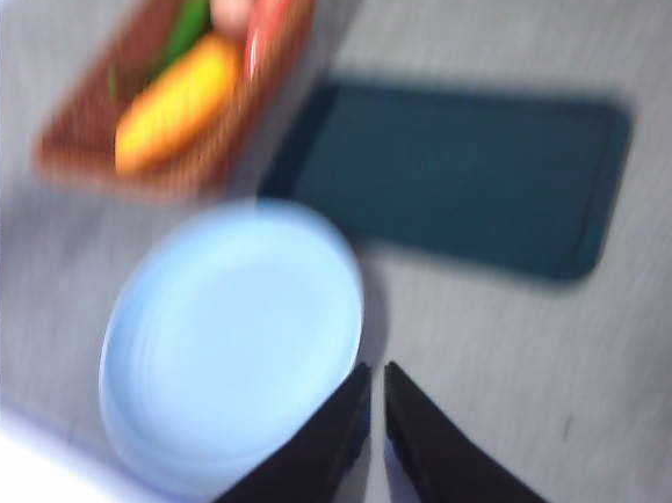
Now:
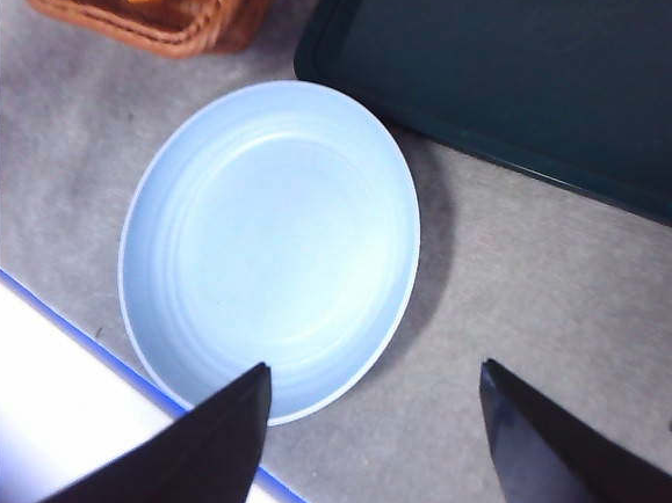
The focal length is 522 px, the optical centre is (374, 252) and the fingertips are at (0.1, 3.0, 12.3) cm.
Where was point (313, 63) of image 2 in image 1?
[272, 194]
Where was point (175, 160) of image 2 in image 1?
[152, 276]
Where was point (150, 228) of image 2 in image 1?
[128, 333]
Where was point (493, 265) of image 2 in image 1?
[419, 333]
